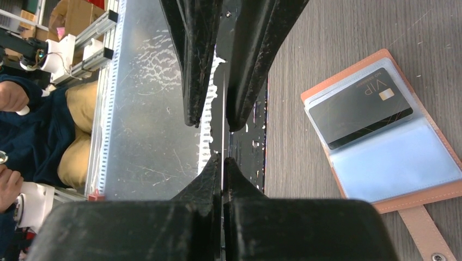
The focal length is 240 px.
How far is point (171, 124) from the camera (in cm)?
46.3
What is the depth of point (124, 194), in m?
0.538
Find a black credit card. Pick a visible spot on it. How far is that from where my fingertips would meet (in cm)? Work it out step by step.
Where the fingertips would meet: pixel (223, 162), depth ≈ 14.9 cm
Black credit card: pixel (369, 104), depth ≈ 24.0 cm
Forward = object depth - fingertip depth = 24.0 - 14.9 = 9.1 cm
Right of the fingertips ≈ 14.8 cm
Down from the fingertips ≈ -4.8 cm
Distance = √(forward² + right² + down²) = √(9.1² + 14.8² + (-4.8)²) = 18.0 cm
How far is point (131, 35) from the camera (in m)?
0.618
